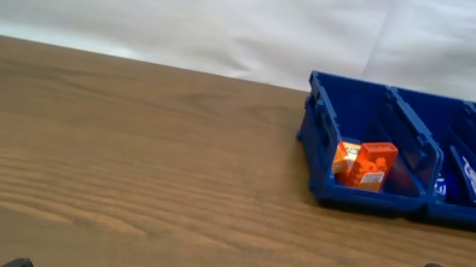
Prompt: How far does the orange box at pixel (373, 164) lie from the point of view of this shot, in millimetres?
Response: 380

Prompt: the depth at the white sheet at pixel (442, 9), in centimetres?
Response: 53.4

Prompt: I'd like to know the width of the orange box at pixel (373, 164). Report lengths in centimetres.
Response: 3.5

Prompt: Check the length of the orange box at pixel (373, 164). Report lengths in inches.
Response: 2.0

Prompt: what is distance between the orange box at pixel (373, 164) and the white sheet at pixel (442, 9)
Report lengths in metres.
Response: 0.301

